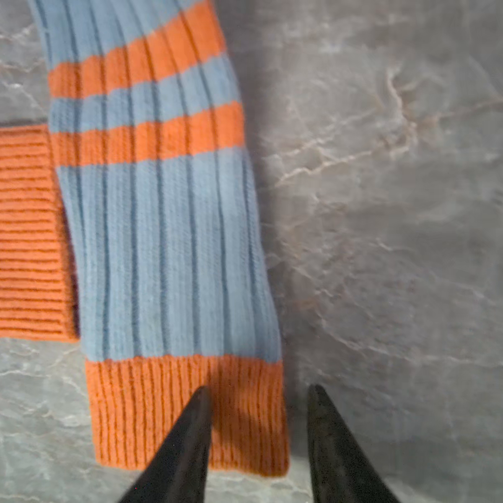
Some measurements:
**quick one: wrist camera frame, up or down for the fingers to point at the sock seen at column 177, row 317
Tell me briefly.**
Up from the camera's view.

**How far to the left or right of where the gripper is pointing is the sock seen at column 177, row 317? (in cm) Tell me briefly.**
Just about 2.6cm left.

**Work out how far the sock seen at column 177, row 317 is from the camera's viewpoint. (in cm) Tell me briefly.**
9.1cm.

